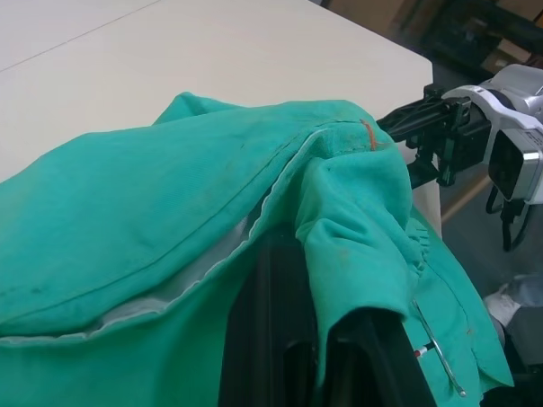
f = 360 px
1. For this image, determine the depth of the spot at pixel (x=132, y=25). [millimetres]
approximately 369 millimeters
2. What distance separates the spot at pixel (x=439, y=285) from the camera? [millimetres]
approximately 232 millimeters
3. which of the spot at pixel (x=379, y=272) and the spot at pixel (x=287, y=165) does the camera see from farther away
the spot at pixel (x=287, y=165)
4. From where this photo was taken, how far away is the spot at pixel (x=506, y=151)? [millimetres]
approximately 224 millimeters
5. need distance the spot at pixel (x=379, y=272) to the spot at pixel (x=373, y=189)
[millimetres]
approximately 41 millimeters
6. Where along the depth axis is the spot at pixel (x=373, y=189), counting from the camera? [millimetres]
approximately 104 millimeters
7. How far is the spot at pixel (x=225, y=185) from where the picture was taken? [millimetres]
approximately 99 millimeters
